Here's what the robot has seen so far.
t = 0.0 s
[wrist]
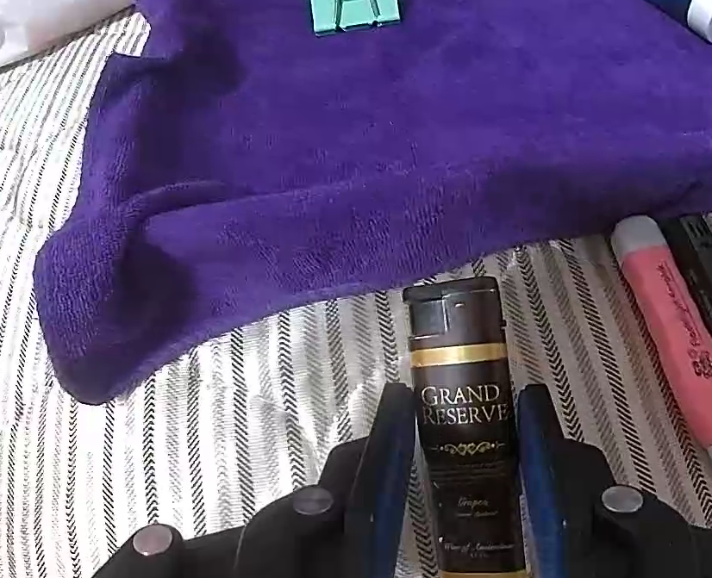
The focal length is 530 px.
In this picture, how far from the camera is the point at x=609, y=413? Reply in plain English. Maybe 134 millimetres.
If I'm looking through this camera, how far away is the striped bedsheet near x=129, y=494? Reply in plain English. Roughly 145 millimetres from the viewpoint.
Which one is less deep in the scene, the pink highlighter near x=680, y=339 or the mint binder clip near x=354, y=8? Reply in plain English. The pink highlighter is closest.
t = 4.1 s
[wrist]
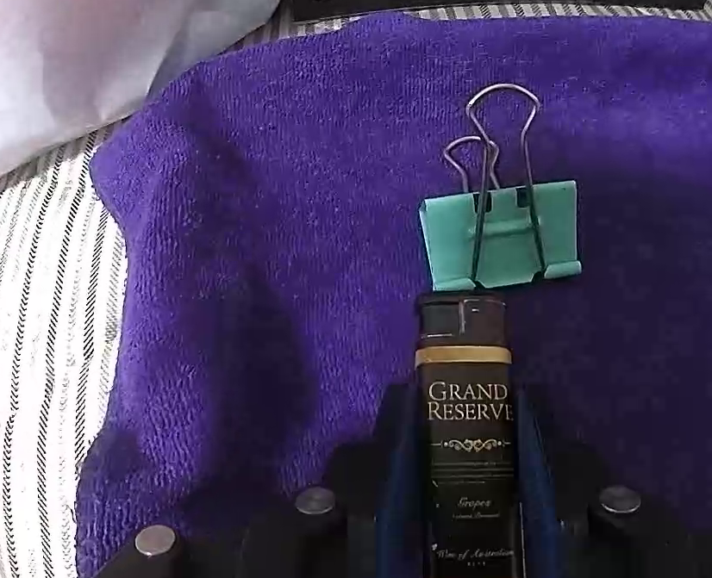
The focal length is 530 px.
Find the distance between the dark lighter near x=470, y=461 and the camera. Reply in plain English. Approximately 111 millimetres.
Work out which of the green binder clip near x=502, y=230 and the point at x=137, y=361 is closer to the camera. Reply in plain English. The point at x=137, y=361 is closer.
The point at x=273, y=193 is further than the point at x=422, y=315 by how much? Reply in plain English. Close to 22 millimetres.
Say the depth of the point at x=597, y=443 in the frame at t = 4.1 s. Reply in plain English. The camera is 118 millimetres from the point at x=597, y=443 in the frame at t = 4.1 s.
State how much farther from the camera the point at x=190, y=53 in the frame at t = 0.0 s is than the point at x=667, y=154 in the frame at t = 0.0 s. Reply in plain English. The gap is 71 millimetres.
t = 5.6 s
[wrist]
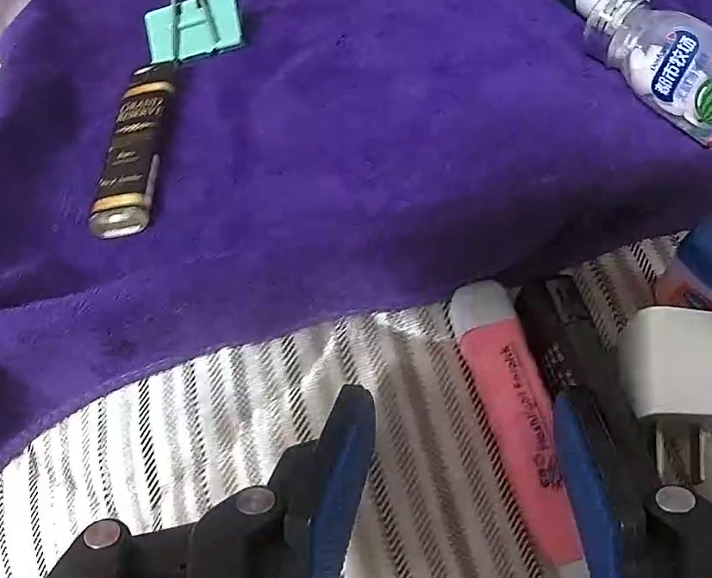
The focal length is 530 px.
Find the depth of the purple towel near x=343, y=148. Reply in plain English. The depth is 174 millimetres.
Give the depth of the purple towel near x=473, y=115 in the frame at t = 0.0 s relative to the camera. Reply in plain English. About 191 millimetres from the camera.
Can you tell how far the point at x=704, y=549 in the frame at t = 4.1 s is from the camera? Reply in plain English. It's 61 millimetres away.
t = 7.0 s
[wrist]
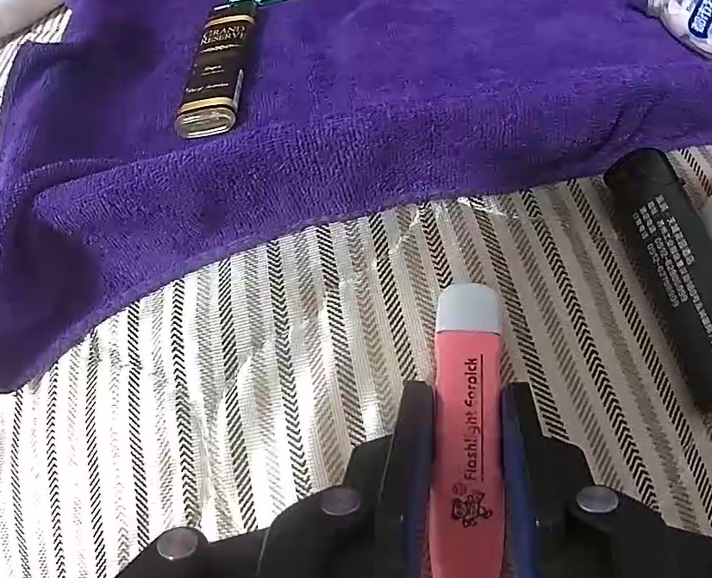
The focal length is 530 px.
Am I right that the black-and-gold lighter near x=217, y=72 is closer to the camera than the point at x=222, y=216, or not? No.
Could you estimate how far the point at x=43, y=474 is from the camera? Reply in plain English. Estimated at 133 millimetres.
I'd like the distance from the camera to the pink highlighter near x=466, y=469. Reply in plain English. 109 millimetres or so.
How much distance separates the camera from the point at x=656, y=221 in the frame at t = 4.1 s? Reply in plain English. Close to 143 millimetres.
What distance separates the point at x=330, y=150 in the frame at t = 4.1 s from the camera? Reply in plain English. Close to 154 millimetres.
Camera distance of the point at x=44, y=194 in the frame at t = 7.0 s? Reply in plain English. I'd estimate 130 millimetres.
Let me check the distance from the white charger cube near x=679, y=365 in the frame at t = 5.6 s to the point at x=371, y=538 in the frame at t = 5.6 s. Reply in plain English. That's roughly 87 millimetres.
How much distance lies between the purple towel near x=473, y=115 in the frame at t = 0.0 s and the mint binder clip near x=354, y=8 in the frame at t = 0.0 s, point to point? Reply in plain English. About 88 millimetres apart.
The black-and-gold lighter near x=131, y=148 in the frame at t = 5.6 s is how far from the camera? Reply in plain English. 174 millimetres from the camera.
